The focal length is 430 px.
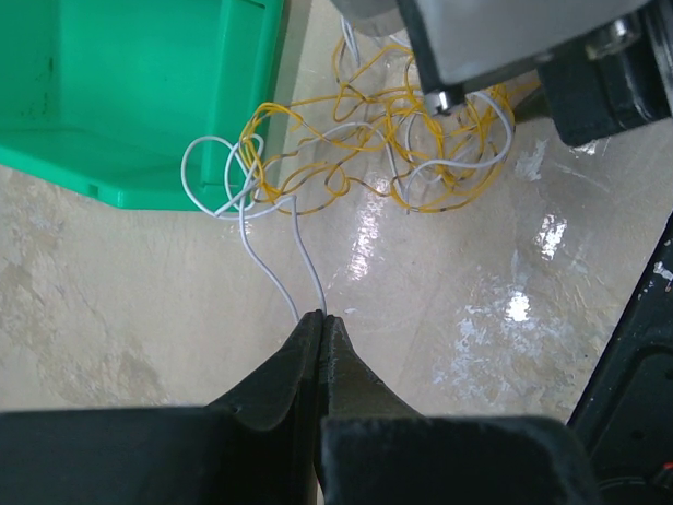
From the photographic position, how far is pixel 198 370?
325 millimetres

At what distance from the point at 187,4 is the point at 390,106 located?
13.5cm

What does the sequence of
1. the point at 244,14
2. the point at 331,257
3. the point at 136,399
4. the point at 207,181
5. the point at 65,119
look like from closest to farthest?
the point at 244,14
the point at 207,181
the point at 331,257
the point at 65,119
the point at 136,399

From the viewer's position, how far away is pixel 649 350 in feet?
0.72

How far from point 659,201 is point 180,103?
0.888 feet

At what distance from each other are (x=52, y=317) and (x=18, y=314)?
0.04 meters

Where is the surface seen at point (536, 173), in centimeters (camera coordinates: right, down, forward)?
(10.3, -4.1, 21.5)

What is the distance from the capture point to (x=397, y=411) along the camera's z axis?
7.0 centimetres

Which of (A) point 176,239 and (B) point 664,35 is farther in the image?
(A) point 176,239

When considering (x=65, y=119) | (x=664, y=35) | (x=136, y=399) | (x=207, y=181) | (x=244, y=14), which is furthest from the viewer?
(x=136, y=399)

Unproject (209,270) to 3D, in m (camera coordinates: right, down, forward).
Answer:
(-0.088, 0.013, 0.297)

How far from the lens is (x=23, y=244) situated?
347mm

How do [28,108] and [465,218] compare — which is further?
[28,108]

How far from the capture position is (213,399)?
0.33m

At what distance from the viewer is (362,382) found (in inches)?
3.45

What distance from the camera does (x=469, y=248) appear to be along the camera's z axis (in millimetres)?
236

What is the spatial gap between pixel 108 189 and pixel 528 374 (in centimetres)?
24.6

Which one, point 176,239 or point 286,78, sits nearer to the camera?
point 286,78

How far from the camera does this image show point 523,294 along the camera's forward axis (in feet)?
0.77

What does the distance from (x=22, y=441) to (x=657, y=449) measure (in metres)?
0.29

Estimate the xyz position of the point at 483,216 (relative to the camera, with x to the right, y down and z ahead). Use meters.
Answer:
(0.080, -0.019, 0.229)

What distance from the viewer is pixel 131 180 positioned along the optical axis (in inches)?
8.45

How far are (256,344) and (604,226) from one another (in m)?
0.23
